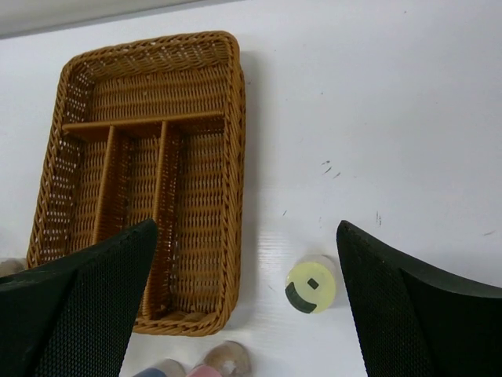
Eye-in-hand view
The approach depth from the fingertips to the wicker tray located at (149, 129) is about 26 cm.
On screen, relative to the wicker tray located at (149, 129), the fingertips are lower.
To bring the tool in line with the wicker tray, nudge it left.
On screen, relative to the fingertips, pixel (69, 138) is higher.
